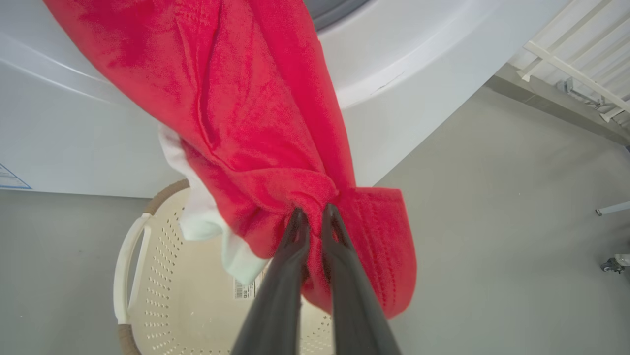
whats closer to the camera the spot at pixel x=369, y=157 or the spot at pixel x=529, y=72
spot at pixel x=369, y=157
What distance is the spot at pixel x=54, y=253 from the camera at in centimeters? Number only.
33.3
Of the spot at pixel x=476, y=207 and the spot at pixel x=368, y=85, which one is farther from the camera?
spot at pixel x=476, y=207
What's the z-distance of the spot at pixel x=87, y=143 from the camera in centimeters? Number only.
28.0
